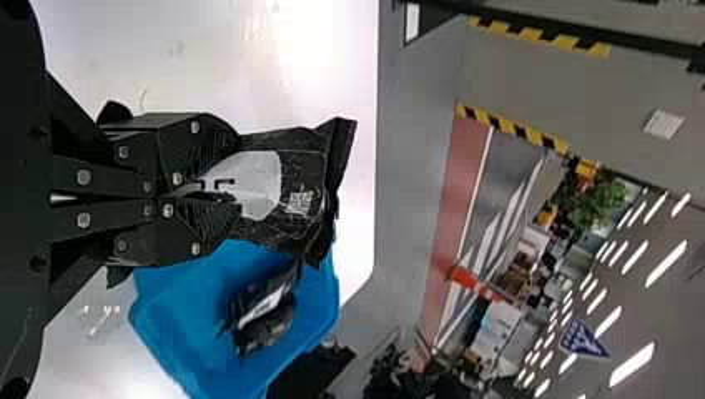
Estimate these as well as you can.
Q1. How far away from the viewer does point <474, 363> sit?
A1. 784 cm.

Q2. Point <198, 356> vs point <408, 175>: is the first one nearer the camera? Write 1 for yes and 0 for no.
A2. 1

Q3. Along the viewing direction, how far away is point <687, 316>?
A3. 421 cm.

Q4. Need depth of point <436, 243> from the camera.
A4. 387 cm.

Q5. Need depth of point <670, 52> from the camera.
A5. 110 cm.

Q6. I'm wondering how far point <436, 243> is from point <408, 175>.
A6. 152 cm.

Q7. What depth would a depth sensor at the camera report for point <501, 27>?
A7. 212 cm.

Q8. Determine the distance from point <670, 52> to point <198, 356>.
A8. 149 cm.

